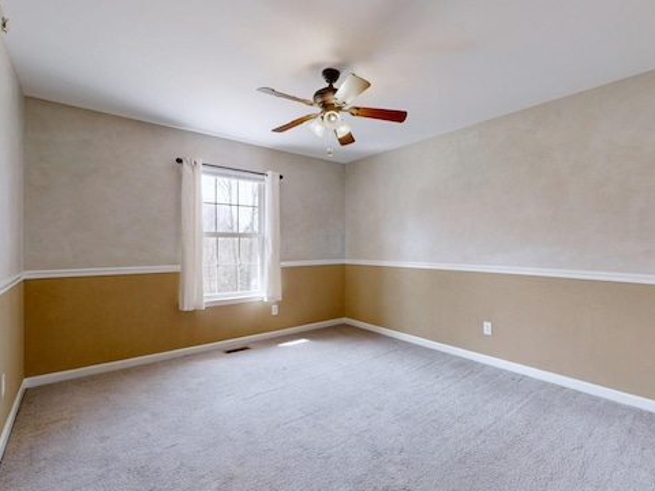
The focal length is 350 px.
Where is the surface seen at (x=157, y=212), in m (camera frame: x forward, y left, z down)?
(3.71, 1.73, -0.34)

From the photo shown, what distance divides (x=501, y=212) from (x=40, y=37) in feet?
12.2

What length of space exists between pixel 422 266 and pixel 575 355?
5.66ft

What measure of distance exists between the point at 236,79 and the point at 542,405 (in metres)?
3.37

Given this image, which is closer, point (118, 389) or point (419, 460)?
point (419, 460)

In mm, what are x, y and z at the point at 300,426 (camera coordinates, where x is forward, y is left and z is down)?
(2372, 171, 1212)

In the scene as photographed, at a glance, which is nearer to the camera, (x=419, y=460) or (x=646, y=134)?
(x=419, y=460)

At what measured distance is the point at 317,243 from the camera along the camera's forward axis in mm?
4944

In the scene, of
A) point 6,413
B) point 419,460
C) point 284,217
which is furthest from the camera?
point 284,217

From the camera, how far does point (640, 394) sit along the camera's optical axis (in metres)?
2.45

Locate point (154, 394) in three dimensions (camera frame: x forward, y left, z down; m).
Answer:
(2.92, 1.38, 1.20)

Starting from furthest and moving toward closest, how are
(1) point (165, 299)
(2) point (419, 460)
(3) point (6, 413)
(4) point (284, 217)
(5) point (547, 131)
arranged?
(4) point (284, 217) → (1) point (165, 299) → (5) point (547, 131) → (3) point (6, 413) → (2) point (419, 460)

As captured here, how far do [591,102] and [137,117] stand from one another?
13.3ft

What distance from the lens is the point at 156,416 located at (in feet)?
8.39

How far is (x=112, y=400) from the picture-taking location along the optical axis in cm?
283

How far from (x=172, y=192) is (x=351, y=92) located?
2.39 meters

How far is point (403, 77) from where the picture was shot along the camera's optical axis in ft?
8.56

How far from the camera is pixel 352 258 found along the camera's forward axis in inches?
202

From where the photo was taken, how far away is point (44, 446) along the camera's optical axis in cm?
221

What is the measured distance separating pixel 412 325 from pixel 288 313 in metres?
1.61

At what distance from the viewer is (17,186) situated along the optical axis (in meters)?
2.76

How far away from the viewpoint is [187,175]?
3778 mm

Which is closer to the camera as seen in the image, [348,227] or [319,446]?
[319,446]
